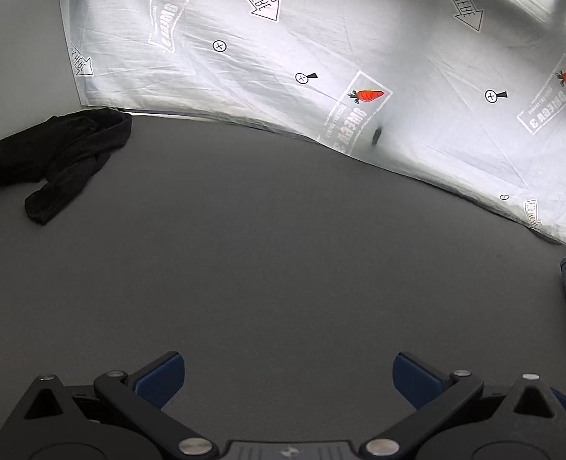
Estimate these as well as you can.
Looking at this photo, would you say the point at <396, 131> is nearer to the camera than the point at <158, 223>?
no
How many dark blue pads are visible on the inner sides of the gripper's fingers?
There are two dark blue pads on the inner sides of the fingers.
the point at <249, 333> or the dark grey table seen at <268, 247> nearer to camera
the point at <249, 333>
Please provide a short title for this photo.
Gripper Above a Dark Grey Surface
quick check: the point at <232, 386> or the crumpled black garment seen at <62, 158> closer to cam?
the point at <232, 386>
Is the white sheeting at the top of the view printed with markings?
Yes, it is.
